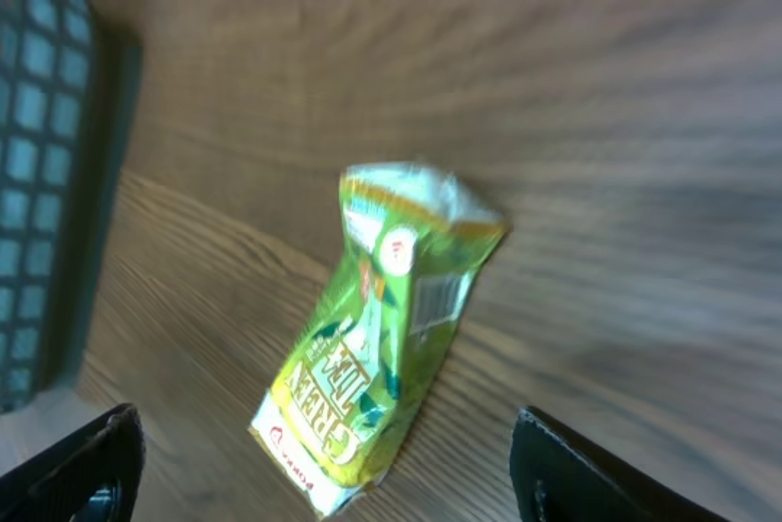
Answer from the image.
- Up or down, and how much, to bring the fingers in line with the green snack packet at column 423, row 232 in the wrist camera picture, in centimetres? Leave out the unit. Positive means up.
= 1.8
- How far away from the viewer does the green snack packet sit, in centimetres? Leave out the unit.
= 14.6
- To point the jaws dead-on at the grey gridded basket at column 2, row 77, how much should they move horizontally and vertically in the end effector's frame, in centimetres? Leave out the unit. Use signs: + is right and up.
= (-21.2, 5.3)
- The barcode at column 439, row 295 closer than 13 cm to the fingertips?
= Yes
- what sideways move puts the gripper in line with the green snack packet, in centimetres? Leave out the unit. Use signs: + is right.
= 3.0
